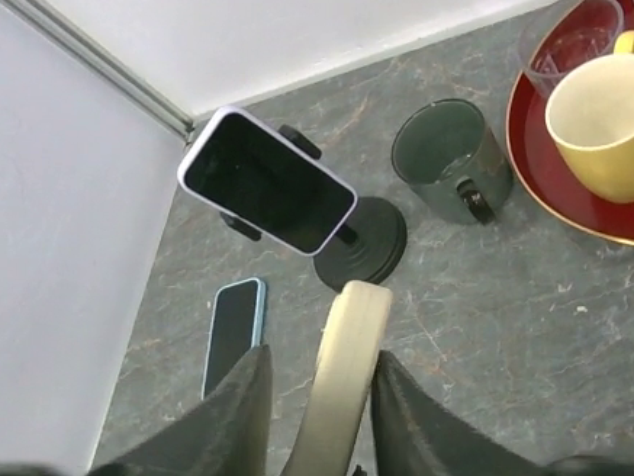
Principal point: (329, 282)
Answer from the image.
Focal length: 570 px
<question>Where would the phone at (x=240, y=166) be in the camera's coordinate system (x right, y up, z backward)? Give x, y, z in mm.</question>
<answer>(-69, 90, -437)</answer>
